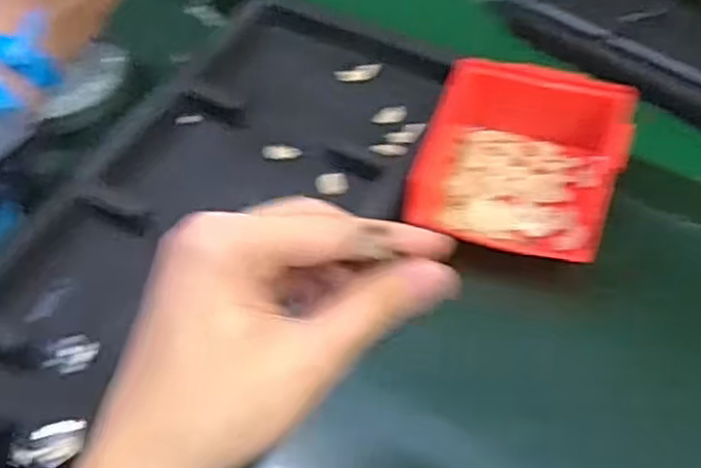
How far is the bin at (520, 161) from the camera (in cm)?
52.2
